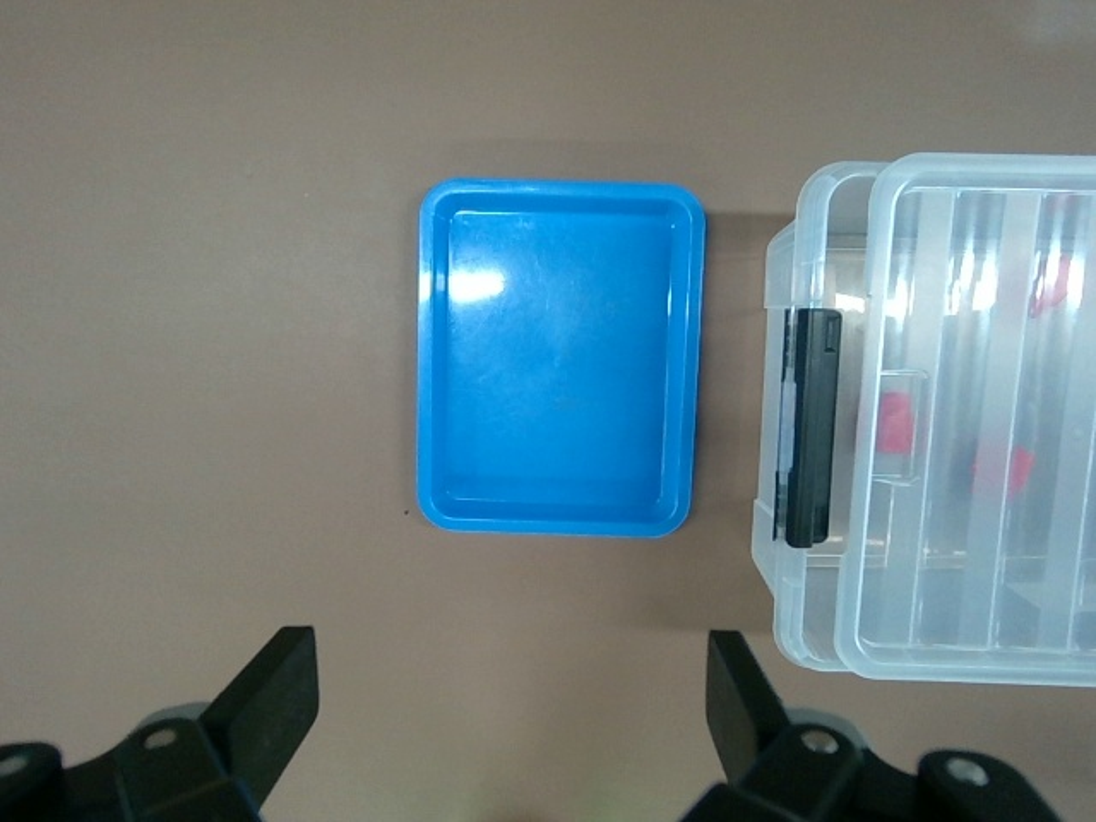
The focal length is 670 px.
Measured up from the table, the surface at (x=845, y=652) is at seventeen centimetres.
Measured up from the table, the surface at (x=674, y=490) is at two centimetres.
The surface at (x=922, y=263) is fifteen centimetres above the table.
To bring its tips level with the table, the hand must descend fifty centimetres.
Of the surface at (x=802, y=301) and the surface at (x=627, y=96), the surface at (x=627, y=96) is lower.
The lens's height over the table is sixty-five centimetres.
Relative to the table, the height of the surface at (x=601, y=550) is zero centimetres.
